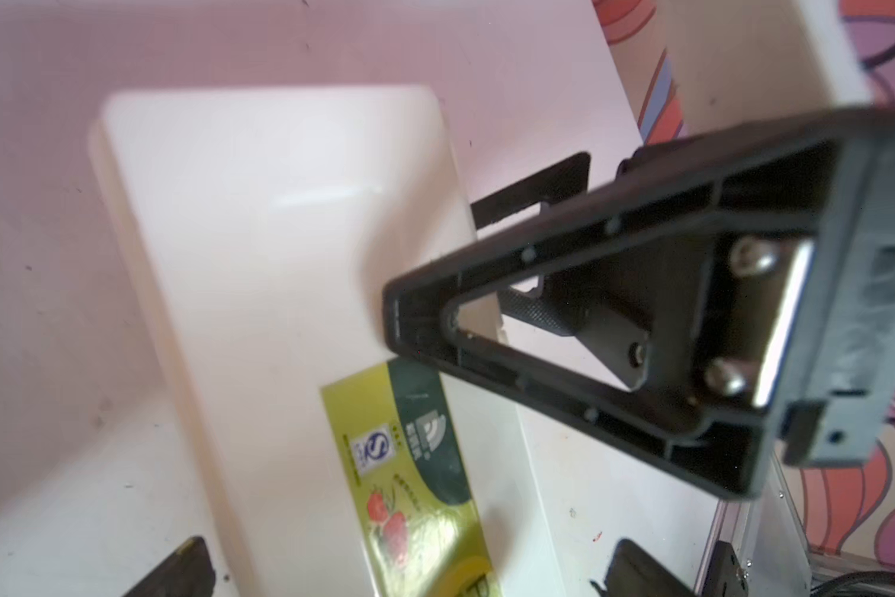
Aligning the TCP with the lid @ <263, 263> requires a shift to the left.
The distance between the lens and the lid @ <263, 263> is 0.081 m.
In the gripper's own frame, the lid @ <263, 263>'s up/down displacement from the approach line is 0.064 m up.
